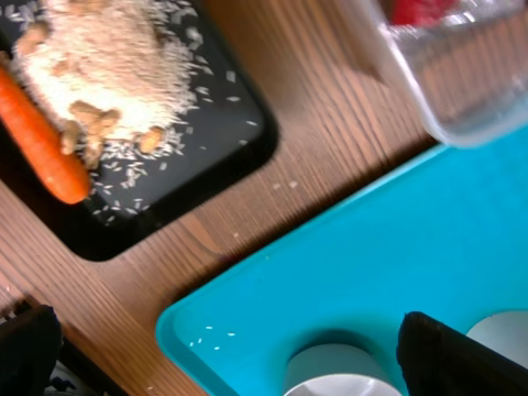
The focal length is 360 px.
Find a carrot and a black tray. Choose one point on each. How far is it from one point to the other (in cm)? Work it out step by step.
Carrot: pixel (58, 168), depth ≈ 26.0 cm
Black tray: pixel (227, 147), depth ≈ 27.4 cm
Gap in the image plane ≈ 12.4 cm
Depth gap = 27.4 - 26.0 = 1.4 cm
Total distance = sqrt(gap in the image plane^2 + depth gap^2) = sqrt(12.4^2 + 1.4^2) = 12.5 cm
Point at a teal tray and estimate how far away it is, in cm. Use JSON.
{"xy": [450, 243], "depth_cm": 29.6}
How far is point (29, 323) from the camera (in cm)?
8.2
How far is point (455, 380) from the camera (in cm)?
7.3
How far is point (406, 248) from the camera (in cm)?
30.0
